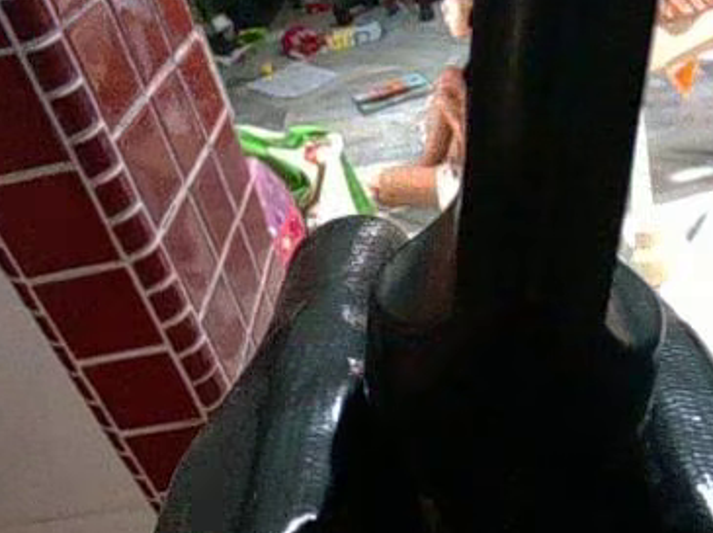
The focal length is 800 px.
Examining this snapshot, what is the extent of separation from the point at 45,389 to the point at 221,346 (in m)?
0.09

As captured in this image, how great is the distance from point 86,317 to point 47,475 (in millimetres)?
133

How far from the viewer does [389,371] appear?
2.39 inches

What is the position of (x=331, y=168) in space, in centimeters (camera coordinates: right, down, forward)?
(-3.1, -12.1, 98.1)

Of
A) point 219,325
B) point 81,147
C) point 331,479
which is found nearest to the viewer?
point 331,479

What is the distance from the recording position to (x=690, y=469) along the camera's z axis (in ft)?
0.19

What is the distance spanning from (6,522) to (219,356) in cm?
19.3

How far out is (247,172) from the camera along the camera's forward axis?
0.53 meters

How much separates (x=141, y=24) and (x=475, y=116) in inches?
14.96

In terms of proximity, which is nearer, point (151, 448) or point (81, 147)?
point (81, 147)

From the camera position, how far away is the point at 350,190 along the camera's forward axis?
1.04 m

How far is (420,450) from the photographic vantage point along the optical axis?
0.200 ft

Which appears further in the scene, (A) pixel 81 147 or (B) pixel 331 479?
(A) pixel 81 147

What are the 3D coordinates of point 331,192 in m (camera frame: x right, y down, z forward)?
(-0.030, -0.091, 0.965)

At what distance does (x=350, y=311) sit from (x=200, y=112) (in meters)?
0.41

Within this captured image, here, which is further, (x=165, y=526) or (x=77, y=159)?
(x=77, y=159)

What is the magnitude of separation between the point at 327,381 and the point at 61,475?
0.44 m

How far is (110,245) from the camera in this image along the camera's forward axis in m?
0.36

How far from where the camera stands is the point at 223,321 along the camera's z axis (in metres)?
0.43

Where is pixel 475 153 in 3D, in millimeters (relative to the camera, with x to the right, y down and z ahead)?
(9, -9, 59)

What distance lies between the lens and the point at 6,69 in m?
0.32

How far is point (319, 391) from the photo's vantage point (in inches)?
2.56

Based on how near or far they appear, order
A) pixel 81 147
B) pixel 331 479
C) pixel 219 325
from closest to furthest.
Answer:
pixel 331 479 → pixel 81 147 → pixel 219 325
